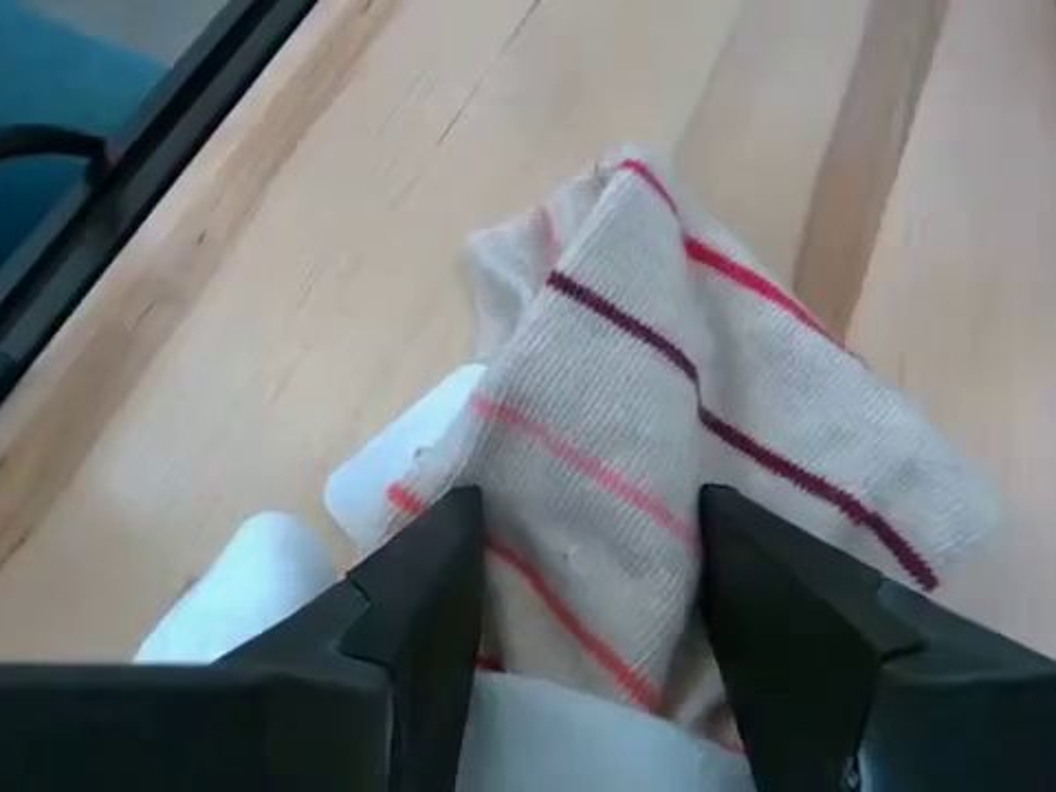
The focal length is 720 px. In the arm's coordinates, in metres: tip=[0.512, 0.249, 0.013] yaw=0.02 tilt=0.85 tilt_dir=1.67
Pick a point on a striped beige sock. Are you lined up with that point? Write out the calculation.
Striped beige sock: pixel (687, 496)
Spot straight below the gripper: (586, 520)
Error right in the image ≈ 0.014 m
Error up in the image ≈ 0.001 m
Image right, in the arm's axes = (cos(yaw), sin(yaw)) = (cos(0.02), sin(0.02)) = (1.000, 0.020)
Image up, in the arm's axes = (-sin(yaw), cos(yaw)) = (-0.020, 1.000)
Move = error right · image right + error up · image up = 0.014 · (1.000, 0.020) + 0.001 · (-0.020, 1.000) = (0.014, 0.001) m
New position = tip + move = (0.512, 0.249) + (0.014, 0.001) = (0.526, 0.250) m
Distance to move = √(0.014² + 0.001²) = 0.014 m
Lined up (within 0.02 m)? 0.014 < 0.02, so yes
